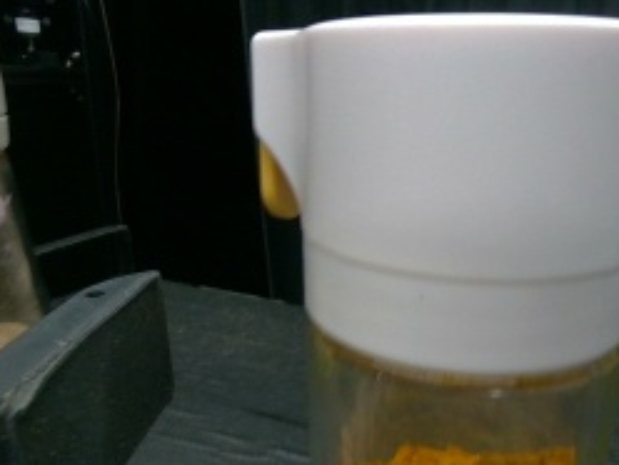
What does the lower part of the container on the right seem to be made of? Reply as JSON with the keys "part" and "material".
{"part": "lower part of the container", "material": "clear glass or plastic"}
Say the depth of point x=285, y=46. In centimeters, please.
approx. 9.0 centimeters
How distant is the white lid at x=463, y=263 from point x=400, y=396? In centimeters, please.
approx. 2.2 centimeters
From this vantage point, how far off is point x=453, y=326? In centimeters, please.
approx. 7.2 centimeters
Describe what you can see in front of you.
A clear container with a large white top fills the right side of the view, with something orange-yellow inside it. On the left there is a dark block-like part and part of another container at the edge. The surface and background are mostly black.
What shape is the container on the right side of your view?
It is roughly cylindrical, with a small spout-like bump on one side near the top.
